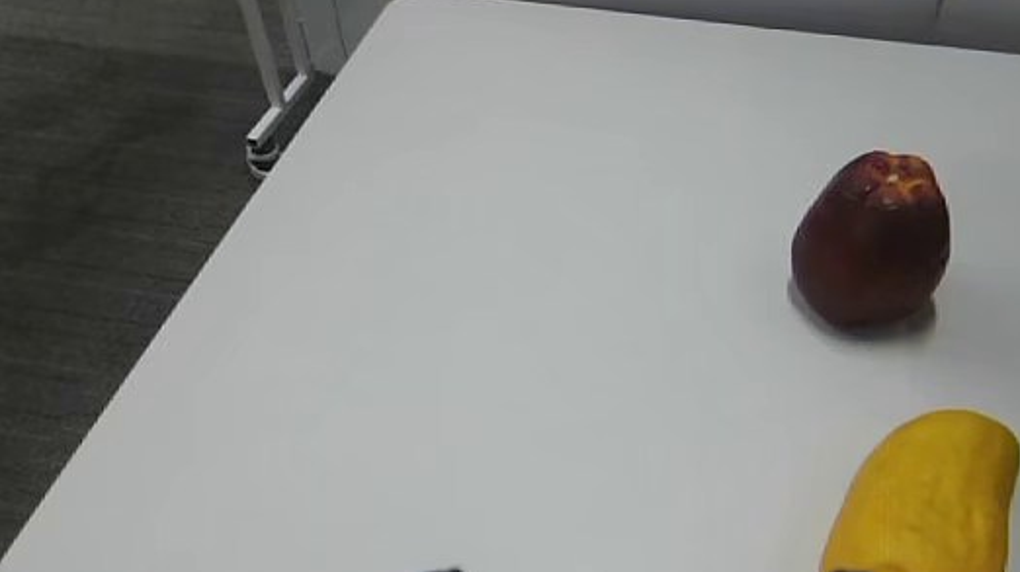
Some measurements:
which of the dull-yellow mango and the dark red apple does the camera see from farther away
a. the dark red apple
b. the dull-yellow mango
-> a
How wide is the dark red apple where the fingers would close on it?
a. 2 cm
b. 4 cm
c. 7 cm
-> c
